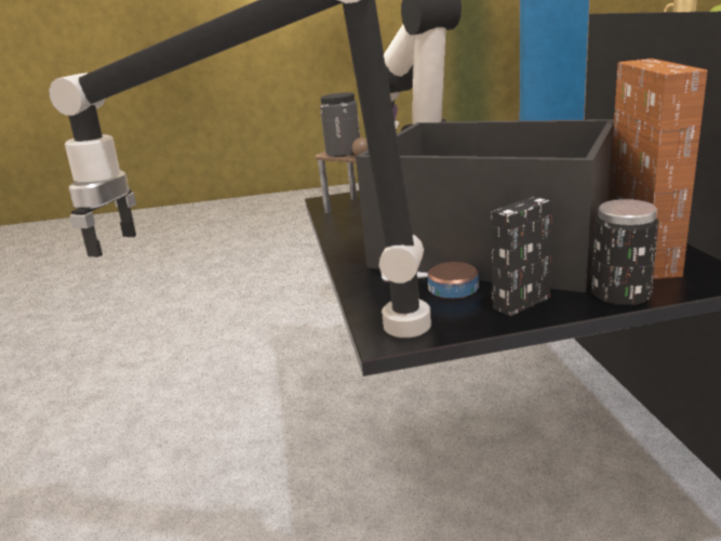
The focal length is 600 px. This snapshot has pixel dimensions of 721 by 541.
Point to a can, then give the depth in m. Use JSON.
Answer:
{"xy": [453, 280], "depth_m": 0.998}

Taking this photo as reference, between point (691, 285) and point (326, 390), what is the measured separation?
115.4cm

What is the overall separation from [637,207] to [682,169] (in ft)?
0.34

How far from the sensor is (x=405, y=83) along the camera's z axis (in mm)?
1529

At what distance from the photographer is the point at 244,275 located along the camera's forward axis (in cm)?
277.0

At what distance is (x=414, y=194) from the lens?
1.06 metres

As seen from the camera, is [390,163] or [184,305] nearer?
[390,163]

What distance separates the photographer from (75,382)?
6.743ft

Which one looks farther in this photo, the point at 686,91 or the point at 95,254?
the point at 95,254

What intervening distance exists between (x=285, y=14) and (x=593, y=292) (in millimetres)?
627

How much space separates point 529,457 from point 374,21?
46.29 inches

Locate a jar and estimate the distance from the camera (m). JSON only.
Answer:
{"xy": [625, 251], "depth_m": 0.897}

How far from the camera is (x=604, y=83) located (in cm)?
158.9

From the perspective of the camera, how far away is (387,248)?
0.87 meters

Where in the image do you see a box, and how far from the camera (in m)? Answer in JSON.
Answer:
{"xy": [658, 148], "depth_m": 0.922}

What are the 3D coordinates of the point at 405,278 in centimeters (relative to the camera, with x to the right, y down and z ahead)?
(6.6, 1.2, 87.3)

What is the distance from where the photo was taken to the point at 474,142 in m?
1.27

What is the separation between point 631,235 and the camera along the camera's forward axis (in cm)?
88.5

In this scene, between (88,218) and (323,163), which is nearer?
(88,218)

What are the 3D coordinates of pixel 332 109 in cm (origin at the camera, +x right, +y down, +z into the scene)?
(-6.5, -36.8, 136.8)
